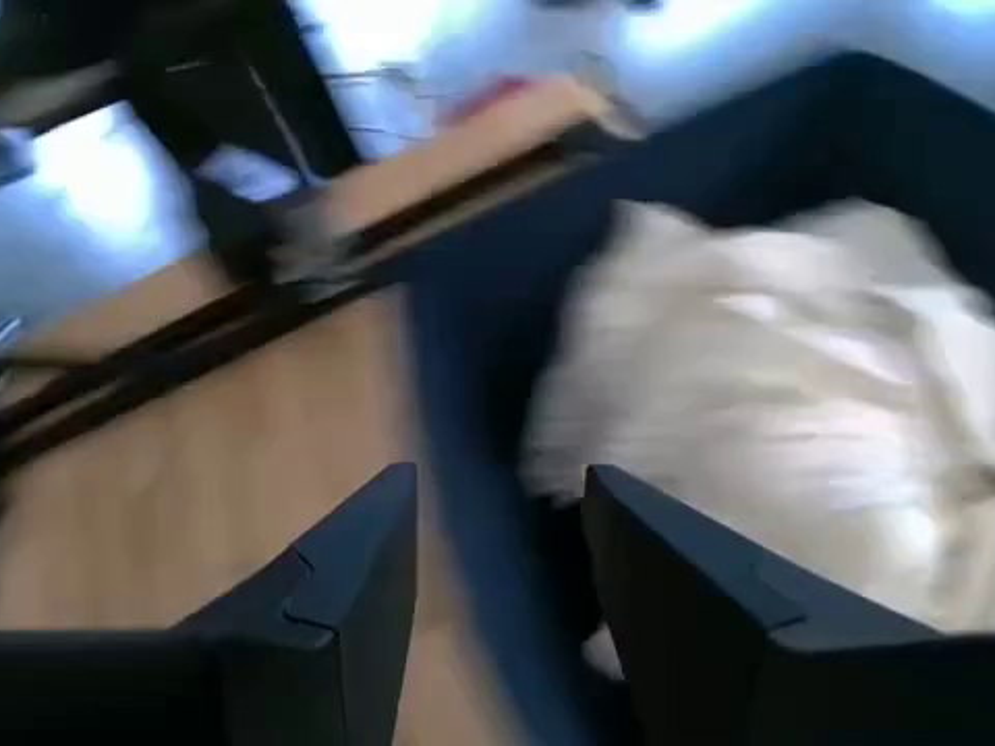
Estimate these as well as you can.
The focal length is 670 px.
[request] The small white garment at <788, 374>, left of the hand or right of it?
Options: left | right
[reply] right
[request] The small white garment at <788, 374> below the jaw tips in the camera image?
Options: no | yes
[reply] no
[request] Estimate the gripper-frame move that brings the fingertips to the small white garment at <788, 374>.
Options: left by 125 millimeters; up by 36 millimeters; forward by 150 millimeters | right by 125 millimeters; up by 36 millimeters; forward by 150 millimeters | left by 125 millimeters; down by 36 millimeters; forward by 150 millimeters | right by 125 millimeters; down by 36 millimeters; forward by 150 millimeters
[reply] right by 125 millimeters; down by 36 millimeters; forward by 150 millimeters
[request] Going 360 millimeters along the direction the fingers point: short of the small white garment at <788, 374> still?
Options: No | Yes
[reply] No
